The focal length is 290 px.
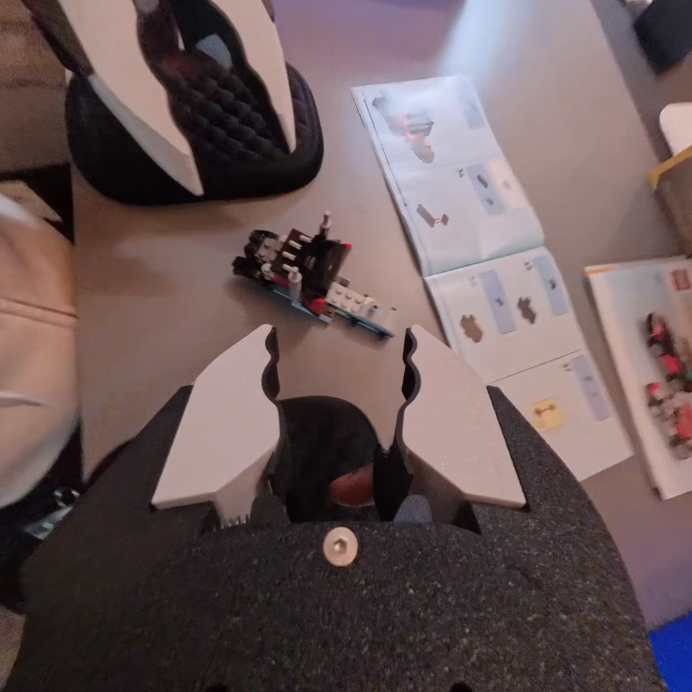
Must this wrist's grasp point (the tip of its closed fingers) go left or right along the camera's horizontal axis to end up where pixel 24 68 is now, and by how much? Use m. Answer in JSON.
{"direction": "left", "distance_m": 0.599}

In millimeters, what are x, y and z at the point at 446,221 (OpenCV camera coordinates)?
(89, -111, 259)

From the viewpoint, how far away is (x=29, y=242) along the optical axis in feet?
0.631

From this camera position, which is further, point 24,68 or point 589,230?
point 24,68

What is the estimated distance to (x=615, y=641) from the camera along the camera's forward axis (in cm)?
4.3

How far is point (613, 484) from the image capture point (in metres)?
0.237

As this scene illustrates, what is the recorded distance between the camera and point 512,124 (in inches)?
11.58

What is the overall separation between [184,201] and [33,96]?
253 millimetres

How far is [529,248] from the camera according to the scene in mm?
270

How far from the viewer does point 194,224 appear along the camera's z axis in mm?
223

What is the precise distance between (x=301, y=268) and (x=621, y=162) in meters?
0.375

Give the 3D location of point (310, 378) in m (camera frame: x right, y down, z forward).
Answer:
(-0.026, 0.024, 0.215)

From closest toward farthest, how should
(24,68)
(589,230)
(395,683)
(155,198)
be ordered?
(395,683), (155,198), (589,230), (24,68)

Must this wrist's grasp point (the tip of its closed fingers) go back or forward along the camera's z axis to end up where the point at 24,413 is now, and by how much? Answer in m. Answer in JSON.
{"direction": "forward", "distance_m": 0.027}

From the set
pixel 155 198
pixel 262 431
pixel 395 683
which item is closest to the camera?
pixel 395 683

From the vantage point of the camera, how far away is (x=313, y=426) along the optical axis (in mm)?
190

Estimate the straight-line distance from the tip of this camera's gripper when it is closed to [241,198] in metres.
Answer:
0.163

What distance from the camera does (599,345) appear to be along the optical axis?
261 millimetres

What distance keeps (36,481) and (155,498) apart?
9.84 inches

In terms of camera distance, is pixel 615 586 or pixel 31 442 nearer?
pixel 615 586

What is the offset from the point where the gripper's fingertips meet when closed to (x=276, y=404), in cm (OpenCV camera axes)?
(-1.8, 2.5, -6.1)

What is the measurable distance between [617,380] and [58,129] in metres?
0.577

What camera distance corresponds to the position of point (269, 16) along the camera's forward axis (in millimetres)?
148

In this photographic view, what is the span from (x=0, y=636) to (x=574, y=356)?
2.285 feet

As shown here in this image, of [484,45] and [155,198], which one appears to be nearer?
[155,198]

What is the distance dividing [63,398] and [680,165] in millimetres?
560

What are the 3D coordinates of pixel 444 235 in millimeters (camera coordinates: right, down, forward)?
(86, -97, 255)
